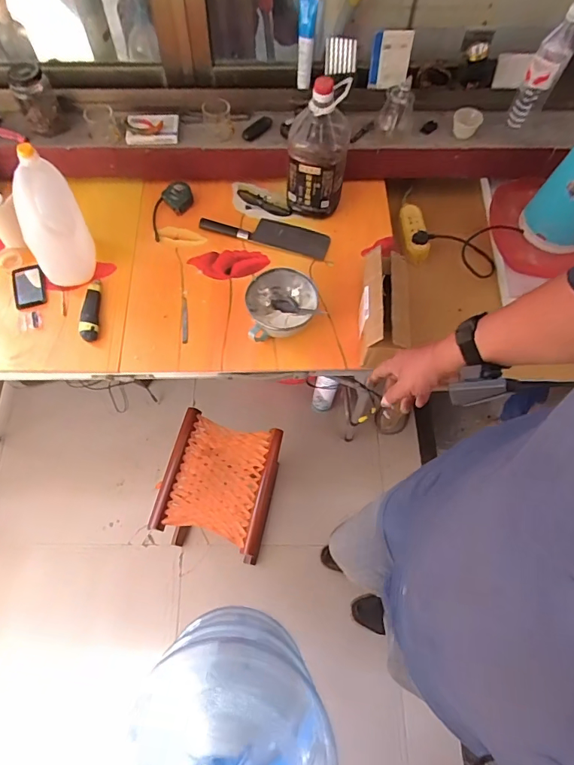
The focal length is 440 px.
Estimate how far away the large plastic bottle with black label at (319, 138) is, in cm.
95.9
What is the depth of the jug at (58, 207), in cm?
89.8
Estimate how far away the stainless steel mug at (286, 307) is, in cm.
90.7
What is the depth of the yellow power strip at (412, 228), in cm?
103.3
